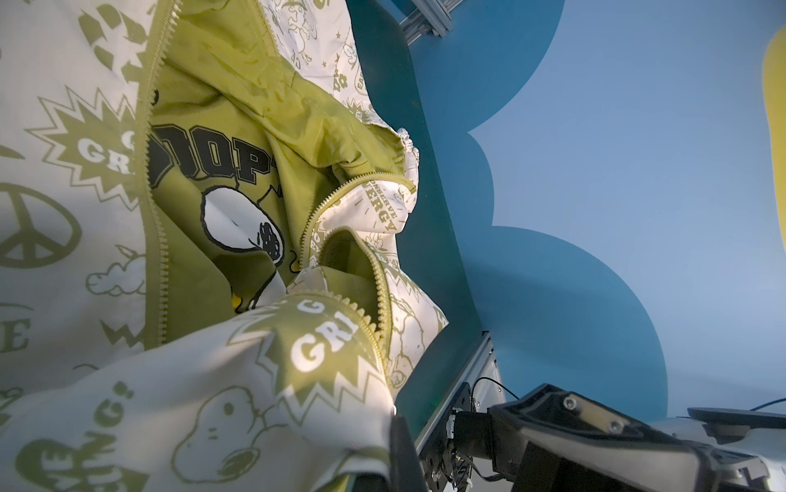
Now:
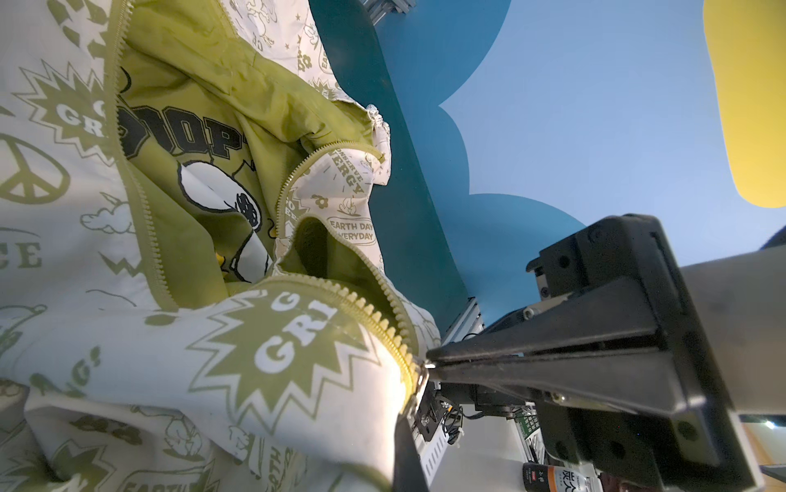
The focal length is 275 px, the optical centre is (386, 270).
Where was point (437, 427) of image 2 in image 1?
[448, 483]
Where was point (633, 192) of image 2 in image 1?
[672, 245]
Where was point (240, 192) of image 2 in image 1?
[263, 221]
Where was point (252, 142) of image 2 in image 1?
[281, 165]
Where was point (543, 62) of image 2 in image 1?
[585, 100]
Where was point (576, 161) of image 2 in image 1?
[612, 205]
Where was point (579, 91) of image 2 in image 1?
[621, 134]
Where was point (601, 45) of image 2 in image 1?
[650, 90]
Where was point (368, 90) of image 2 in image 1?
[399, 112]
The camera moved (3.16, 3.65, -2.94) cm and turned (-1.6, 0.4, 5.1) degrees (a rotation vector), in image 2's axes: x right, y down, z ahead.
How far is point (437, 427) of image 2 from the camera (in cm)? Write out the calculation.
In image 1: (448, 483)
Lens distortion: small, but non-square pixels can throw off triangulation
Depth ~ 47.9 cm
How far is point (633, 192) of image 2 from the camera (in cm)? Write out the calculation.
In image 1: (672, 245)
Lens distortion: small
With the camera's turn undone = (672, 245) rotated by (1.6, -0.4, -5.1) degrees = (666, 212)
Parallax in x = 666 - 633 = 33 px
Pixels from centre = 666 - 386 = 280 px
Depth = (focal length * move right - pixels from centre * move ahead) / parallax = (275 * 3.16 - 280 * (-2.94)) / 33 = (869 - (-823.2)) / 33 = 1692.2 / 33 = 51.3 cm
